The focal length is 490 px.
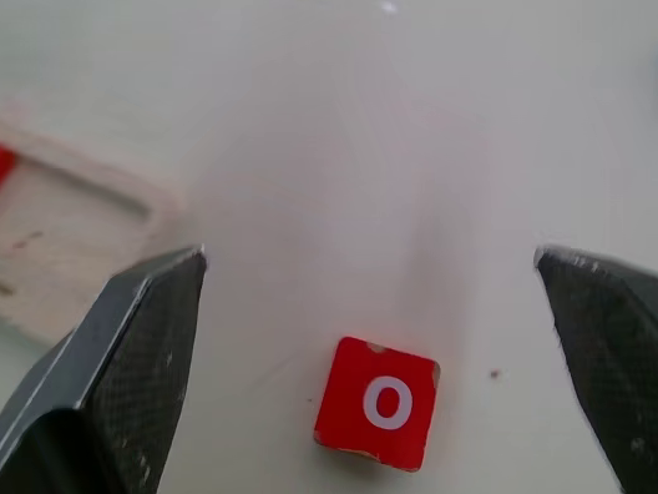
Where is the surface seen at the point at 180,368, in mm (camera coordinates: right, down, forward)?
(-25, 20, 82)

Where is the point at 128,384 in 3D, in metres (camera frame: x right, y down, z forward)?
(-0.026, 0.018, 0.065)

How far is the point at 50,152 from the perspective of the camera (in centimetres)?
17.1

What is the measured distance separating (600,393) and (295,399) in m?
0.088

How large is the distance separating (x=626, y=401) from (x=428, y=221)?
0.323 feet

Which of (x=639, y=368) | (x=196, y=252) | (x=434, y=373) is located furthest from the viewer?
(x=434, y=373)

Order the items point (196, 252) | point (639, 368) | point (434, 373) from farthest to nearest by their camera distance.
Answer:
point (434, 373), point (196, 252), point (639, 368)

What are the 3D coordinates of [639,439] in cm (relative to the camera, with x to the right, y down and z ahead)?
(4.4, 2.7, 7.0)

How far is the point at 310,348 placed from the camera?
0.152m

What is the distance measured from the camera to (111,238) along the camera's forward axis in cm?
16.1

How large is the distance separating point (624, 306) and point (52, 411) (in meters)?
0.078

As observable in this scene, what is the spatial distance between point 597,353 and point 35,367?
8.3 cm

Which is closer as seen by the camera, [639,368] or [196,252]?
[639,368]

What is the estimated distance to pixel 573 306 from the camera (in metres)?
0.089

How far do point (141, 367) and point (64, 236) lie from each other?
0.373 ft

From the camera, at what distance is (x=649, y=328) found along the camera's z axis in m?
0.067

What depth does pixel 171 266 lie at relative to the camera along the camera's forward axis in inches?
3.27

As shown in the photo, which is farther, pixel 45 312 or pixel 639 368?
pixel 45 312

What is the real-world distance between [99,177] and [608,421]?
0.162 meters

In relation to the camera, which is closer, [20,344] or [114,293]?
[114,293]

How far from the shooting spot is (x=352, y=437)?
5.13 inches

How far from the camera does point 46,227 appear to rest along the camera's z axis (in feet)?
0.534

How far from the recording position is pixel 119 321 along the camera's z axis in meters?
0.066
